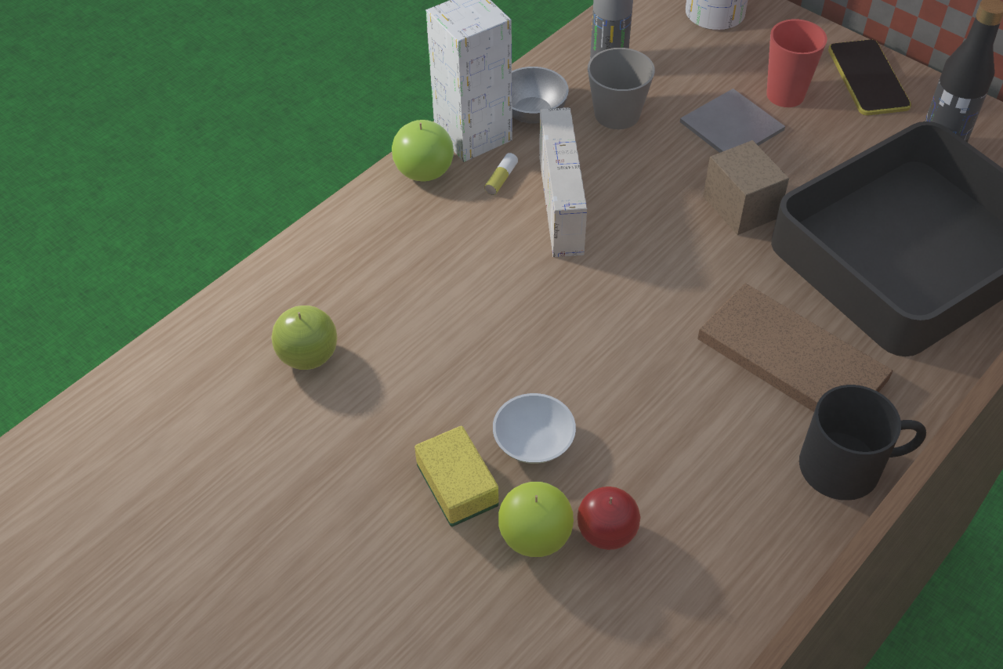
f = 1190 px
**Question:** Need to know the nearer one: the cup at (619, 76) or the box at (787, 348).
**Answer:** box

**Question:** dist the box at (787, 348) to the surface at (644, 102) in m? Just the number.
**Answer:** 0.43

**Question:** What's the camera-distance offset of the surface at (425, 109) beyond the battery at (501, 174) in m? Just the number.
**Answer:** 1.51

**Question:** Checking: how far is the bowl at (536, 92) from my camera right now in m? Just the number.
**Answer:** 1.65

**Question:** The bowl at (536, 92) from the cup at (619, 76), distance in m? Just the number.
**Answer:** 0.12

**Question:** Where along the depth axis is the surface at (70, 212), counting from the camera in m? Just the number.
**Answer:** 2.83

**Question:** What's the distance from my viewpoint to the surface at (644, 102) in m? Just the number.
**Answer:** 1.60

